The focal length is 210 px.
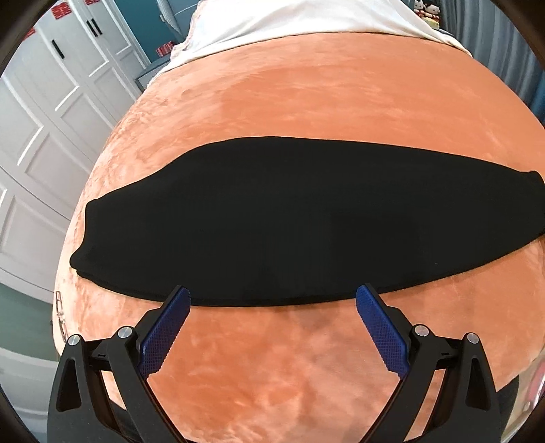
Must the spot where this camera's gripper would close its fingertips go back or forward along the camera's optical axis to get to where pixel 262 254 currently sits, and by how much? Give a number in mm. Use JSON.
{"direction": "forward", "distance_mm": 81}

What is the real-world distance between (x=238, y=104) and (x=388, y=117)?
0.29 meters

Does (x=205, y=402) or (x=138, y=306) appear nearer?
(x=205, y=402)

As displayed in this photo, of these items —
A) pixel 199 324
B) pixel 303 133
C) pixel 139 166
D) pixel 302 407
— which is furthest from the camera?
pixel 139 166

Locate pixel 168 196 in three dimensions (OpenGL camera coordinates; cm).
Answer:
(-15.3, 4.8, -27.9)

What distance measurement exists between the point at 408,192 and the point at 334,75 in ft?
1.14

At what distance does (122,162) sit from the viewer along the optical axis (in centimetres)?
41.0

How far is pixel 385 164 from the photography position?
222 mm

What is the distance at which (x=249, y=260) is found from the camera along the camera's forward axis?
212 millimetres

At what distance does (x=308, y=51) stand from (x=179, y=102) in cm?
41.9

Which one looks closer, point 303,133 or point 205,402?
point 205,402

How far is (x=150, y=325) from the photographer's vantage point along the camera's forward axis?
0.07 meters

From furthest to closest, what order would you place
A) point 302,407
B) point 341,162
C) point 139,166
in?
point 139,166
point 341,162
point 302,407

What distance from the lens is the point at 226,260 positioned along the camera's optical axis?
218 mm

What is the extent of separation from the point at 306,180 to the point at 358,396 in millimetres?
236

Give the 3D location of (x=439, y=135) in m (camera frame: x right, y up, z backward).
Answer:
(0.278, 0.155, -0.243)

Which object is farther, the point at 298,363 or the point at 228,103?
the point at 228,103

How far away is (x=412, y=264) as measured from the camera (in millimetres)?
172

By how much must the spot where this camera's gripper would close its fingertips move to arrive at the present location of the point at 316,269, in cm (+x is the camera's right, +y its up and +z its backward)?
(4.1, -0.4, -6.3)

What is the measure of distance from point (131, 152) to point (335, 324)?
0.56m

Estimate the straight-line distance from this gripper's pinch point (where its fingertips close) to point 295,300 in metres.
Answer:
0.07

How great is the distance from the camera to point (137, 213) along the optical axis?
28.5 cm

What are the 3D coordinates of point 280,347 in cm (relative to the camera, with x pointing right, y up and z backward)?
(0.7, -11.2, -17.7)

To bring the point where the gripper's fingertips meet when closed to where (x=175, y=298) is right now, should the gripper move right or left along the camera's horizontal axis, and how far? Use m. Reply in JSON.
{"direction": "left", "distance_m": 0.050}

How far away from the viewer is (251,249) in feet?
0.71

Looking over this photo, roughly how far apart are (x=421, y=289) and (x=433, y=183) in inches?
5.09

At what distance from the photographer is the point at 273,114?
0.34 m
